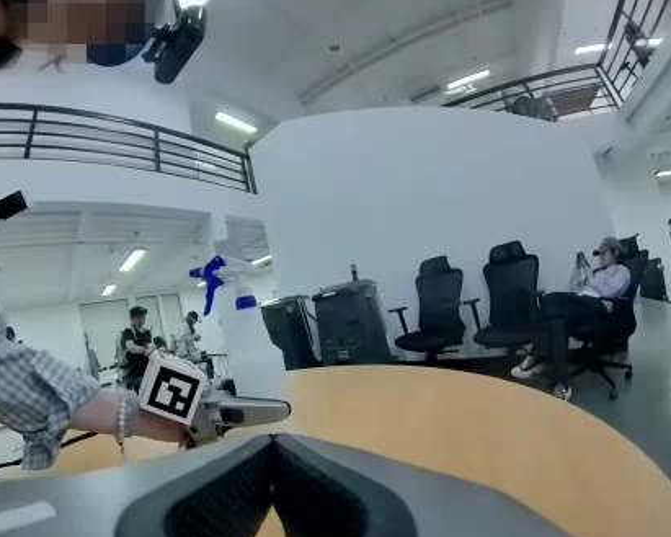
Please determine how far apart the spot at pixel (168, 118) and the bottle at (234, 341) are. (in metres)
3.80

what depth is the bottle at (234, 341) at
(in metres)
0.31

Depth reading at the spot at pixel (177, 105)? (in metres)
2.85

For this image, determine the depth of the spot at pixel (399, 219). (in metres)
2.51

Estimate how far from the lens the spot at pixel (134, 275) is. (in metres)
3.79

